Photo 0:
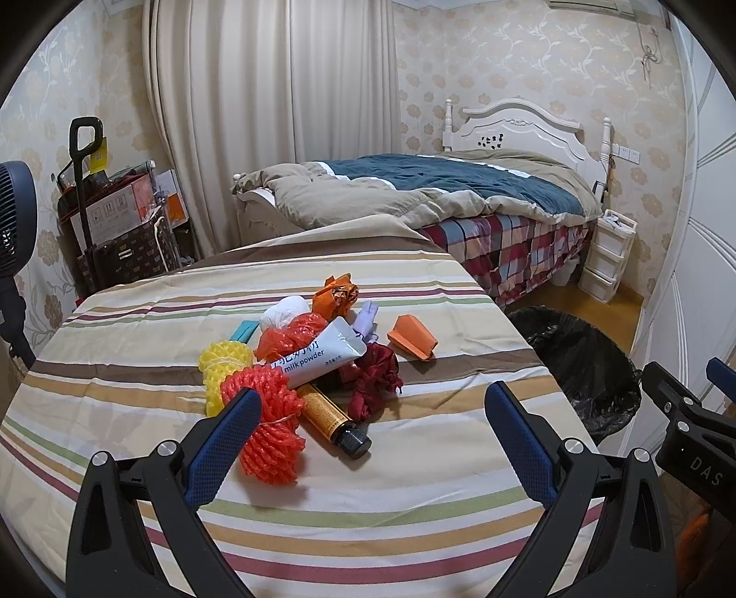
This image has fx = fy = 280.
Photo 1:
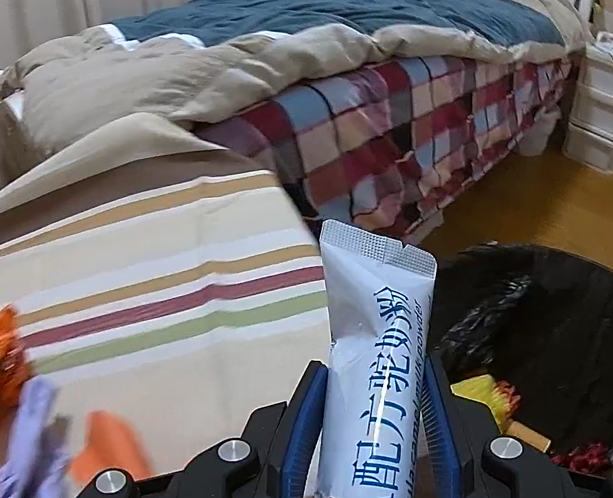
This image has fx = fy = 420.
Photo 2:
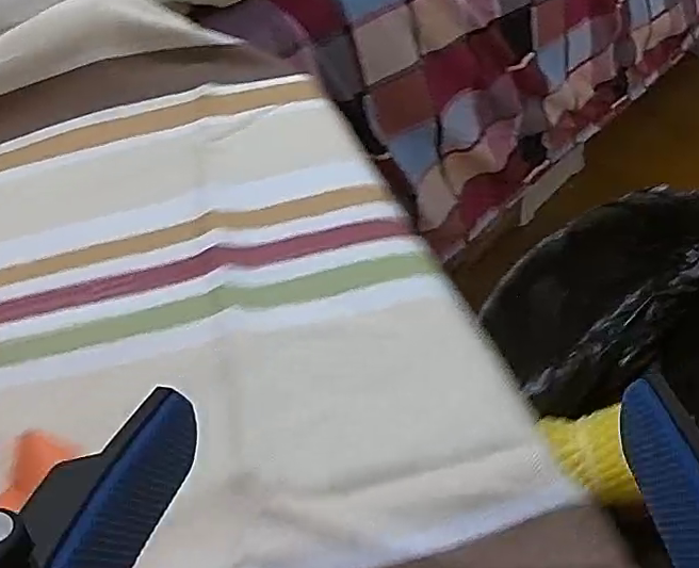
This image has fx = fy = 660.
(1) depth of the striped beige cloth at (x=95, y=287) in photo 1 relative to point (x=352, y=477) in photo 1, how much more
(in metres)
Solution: 0.163 m
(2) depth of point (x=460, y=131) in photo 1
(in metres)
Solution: 0.842 m
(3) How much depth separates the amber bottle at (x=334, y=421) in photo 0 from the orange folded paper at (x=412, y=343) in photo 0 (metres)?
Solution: 0.082 m
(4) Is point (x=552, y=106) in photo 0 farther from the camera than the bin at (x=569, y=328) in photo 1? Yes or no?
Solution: yes
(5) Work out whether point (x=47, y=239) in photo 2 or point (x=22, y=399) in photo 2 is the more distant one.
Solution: point (x=47, y=239) in photo 2
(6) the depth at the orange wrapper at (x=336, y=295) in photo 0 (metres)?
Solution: 0.291 m
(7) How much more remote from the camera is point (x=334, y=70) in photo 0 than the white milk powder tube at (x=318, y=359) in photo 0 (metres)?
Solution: 1.433 m
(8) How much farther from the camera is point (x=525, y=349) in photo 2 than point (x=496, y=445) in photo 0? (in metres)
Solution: 0.128 m
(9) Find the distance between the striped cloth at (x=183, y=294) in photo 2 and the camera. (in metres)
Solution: 0.217 m
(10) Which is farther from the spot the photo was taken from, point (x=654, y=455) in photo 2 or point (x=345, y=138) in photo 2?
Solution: point (x=345, y=138) in photo 2
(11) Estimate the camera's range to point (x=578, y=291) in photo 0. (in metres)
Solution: 1.539 m
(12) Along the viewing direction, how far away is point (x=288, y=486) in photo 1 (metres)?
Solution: 0.069 m
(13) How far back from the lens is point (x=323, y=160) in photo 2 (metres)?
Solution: 0.262 m
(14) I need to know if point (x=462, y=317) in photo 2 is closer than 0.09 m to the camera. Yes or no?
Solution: no
